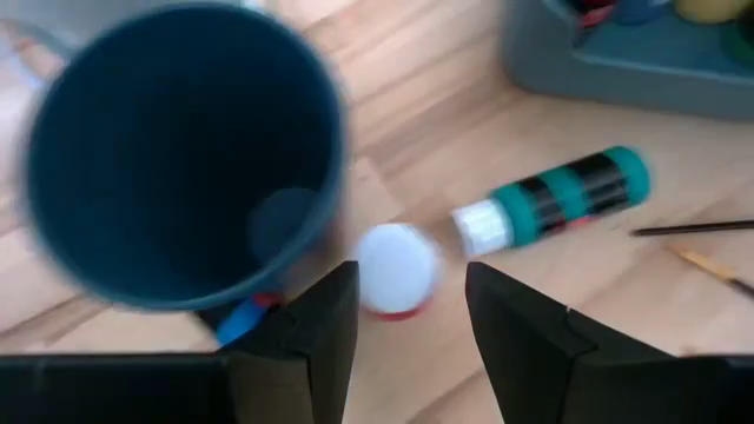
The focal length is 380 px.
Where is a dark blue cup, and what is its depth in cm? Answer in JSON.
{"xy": [189, 153], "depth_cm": 15.0}
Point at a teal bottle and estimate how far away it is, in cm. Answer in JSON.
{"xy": [554, 201], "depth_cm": 18.4}
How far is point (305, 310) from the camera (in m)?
0.075
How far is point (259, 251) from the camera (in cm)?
20.9
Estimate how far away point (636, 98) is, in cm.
21.2
